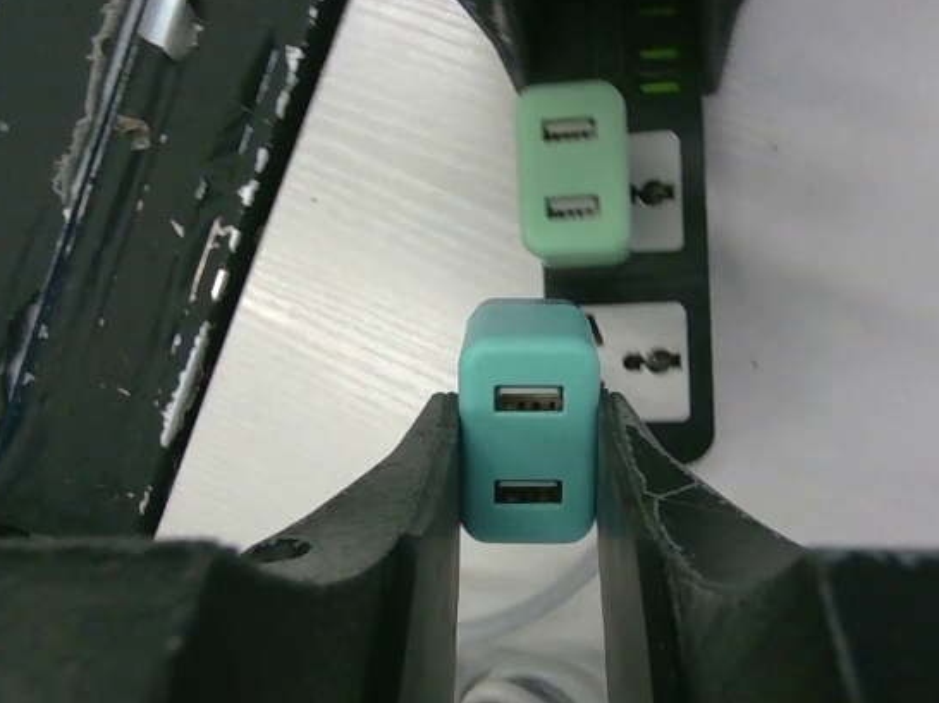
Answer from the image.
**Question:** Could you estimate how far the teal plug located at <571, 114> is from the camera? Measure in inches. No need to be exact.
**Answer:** 7 inches from the camera.

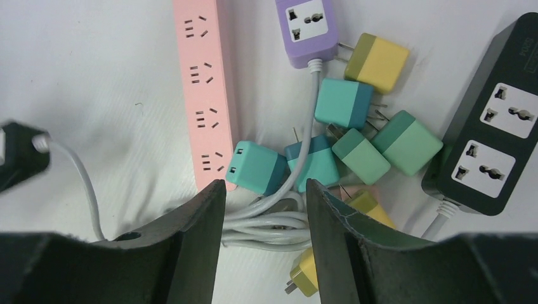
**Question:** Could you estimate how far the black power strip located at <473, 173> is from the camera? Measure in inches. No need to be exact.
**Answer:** 8 inches from the camera.

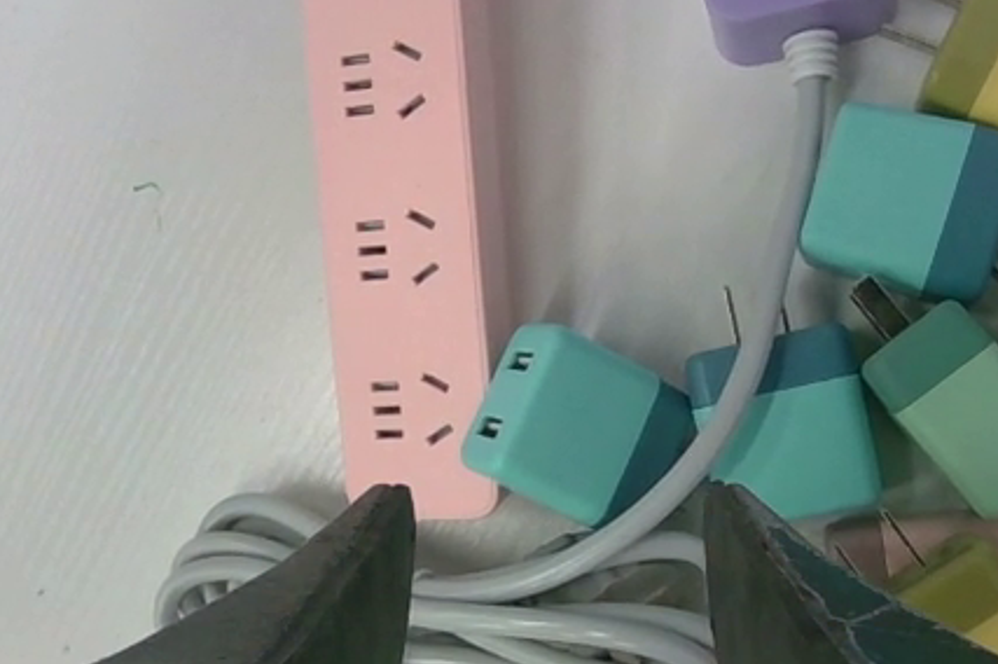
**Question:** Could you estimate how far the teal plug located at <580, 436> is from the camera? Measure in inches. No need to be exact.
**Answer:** 10 inches from the camera.

